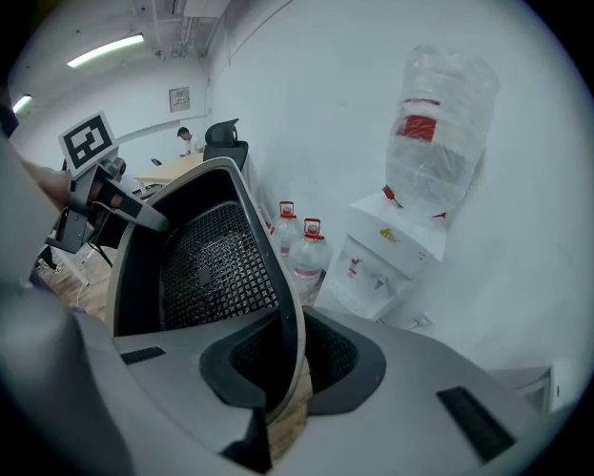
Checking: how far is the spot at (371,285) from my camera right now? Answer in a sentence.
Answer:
The spot at (371,285) sits about 0.472m away.
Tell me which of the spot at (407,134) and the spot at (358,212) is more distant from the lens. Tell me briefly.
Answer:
Looks like the spot at (358,212).
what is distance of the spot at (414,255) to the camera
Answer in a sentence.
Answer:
The camera is 0.304m from the spot at (414,255).
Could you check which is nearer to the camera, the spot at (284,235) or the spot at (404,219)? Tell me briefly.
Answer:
The spot at (404,219), I think.
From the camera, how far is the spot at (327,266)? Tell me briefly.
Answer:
About 1.044m from the camera.
